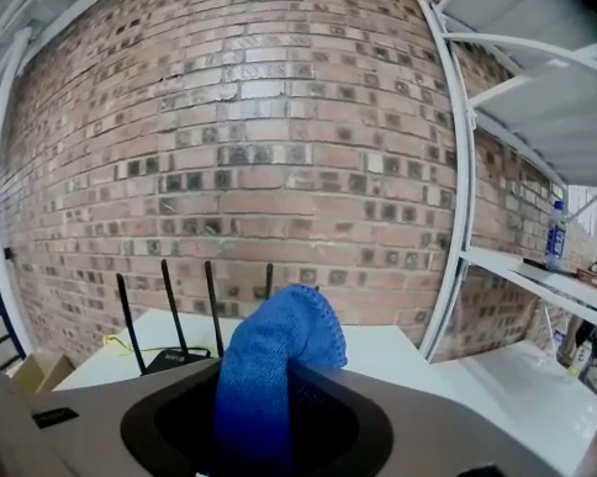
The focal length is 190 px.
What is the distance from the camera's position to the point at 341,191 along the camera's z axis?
0.494m

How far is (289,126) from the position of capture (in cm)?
46.3

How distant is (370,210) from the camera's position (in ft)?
1.660

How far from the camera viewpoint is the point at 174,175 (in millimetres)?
449

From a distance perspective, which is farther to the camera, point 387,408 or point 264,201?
point 264,201

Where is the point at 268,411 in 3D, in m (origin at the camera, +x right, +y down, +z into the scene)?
(-0.011, 0.081, 0.065)

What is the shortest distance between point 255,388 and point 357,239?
0.483 meters

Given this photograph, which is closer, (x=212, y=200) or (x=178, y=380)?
(x=178, y=380)

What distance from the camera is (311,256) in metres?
0.508

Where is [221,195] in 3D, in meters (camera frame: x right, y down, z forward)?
(-0.201, -0.120, 0.468)

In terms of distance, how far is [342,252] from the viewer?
0.513 m

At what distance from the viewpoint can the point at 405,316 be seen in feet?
1.832

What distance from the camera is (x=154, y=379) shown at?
0.050 m

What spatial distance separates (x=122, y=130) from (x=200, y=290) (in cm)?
60.1

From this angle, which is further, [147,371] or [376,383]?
[147,371]

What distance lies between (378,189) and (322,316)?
0.474 meters

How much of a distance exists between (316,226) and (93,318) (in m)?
1.013

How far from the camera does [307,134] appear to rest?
0.470m

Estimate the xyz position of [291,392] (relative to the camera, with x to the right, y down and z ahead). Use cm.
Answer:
(0.0, 7.8, 7.7)

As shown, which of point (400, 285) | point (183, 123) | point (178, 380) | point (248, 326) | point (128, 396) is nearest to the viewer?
point (128, 396)

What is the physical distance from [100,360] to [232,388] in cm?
48.1

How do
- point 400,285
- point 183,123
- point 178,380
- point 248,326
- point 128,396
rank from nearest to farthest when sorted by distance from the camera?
point 128,396 → point 178,380 → point 248,326 → point 183,123 → point 400,285

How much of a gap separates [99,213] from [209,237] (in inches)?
17.72
